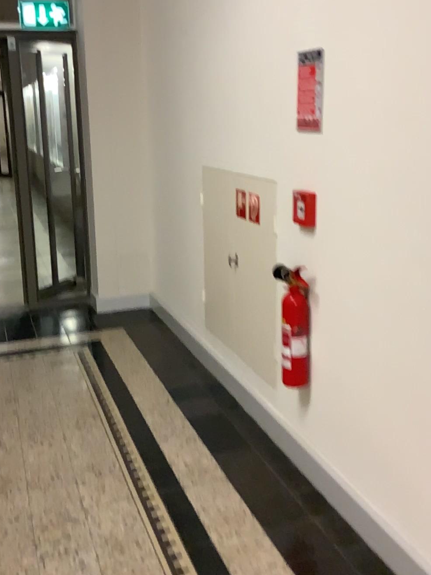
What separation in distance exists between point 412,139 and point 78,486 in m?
1.96

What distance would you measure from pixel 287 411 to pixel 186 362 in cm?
139

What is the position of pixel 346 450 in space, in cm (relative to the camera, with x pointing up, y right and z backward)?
(-62, 50, -268)

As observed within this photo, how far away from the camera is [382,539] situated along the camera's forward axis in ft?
8.07

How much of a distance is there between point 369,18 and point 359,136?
0.38m

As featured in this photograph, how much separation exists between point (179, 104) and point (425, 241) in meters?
2.74

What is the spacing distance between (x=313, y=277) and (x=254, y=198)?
2.19ft

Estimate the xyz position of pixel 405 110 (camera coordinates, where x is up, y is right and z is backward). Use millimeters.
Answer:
(540, 579, -2100)

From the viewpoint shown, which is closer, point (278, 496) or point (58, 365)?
point (278, 496)

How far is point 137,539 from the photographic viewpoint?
2.62m

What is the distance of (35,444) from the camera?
3370 millimetres

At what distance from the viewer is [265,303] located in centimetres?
329

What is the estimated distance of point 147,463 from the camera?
125 inches

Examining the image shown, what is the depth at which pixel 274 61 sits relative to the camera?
294 centimetres

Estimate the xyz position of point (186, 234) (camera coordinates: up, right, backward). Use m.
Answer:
(0.35, -0.19, -4.53)

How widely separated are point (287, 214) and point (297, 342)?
0.54m

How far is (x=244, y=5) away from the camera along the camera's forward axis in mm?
3180

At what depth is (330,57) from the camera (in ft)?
8.21

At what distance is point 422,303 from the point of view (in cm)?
213
